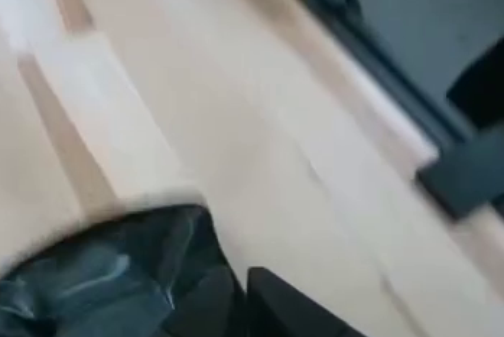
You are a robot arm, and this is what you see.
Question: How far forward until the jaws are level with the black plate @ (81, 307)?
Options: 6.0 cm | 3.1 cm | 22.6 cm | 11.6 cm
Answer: 3.1 cm

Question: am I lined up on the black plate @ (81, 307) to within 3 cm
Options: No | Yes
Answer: No

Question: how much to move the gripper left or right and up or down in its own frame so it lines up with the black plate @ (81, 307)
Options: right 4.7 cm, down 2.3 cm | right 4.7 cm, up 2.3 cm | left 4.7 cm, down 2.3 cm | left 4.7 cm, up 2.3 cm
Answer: left 4.7 cm, down 2.3 cm

